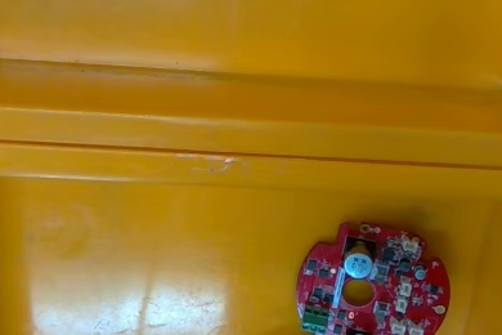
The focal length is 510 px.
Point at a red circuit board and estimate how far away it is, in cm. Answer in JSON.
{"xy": [409, 293], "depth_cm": 29.6}
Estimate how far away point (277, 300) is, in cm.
31.2
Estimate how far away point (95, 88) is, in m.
0.23
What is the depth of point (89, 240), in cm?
29.4
